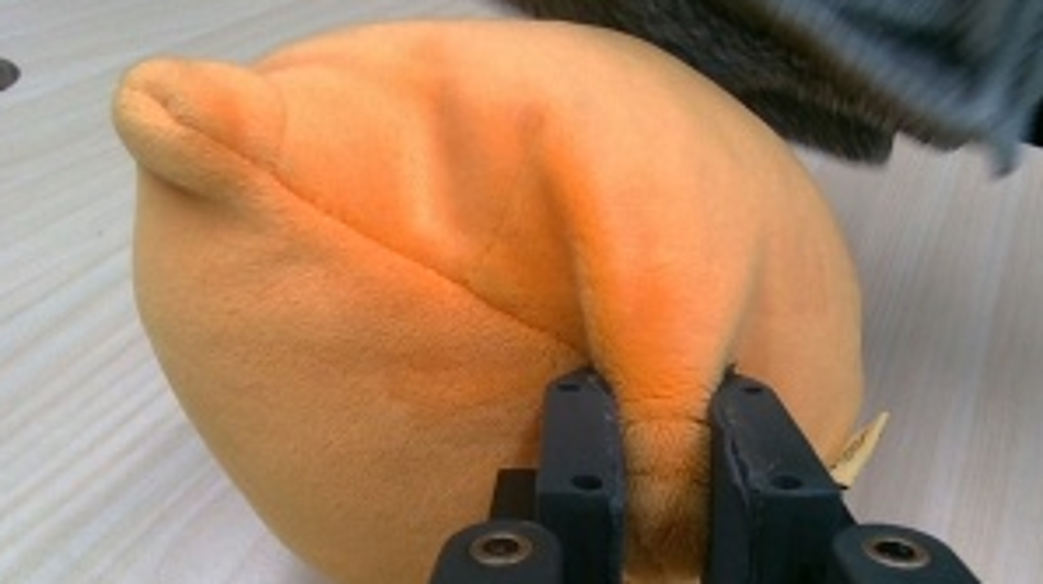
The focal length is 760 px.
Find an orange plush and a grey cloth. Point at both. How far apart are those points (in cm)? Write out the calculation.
Orange plush: pixel (470, 208), depth: about 9.7 cm
Grey cloth: pixel (862, 57), depth: about 15.9 cm
Difference across the image: about 8.7 cm
Depth difference = 15.9 - 9.7 = 6.2 cm
Distance = sqrt(difference across the image^2 + depth difference^2) = sqrt(8.7^2 + 6.2^2) = 10.7 cm
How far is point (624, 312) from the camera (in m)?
0.095
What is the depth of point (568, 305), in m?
0.099
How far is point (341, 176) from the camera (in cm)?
9.3
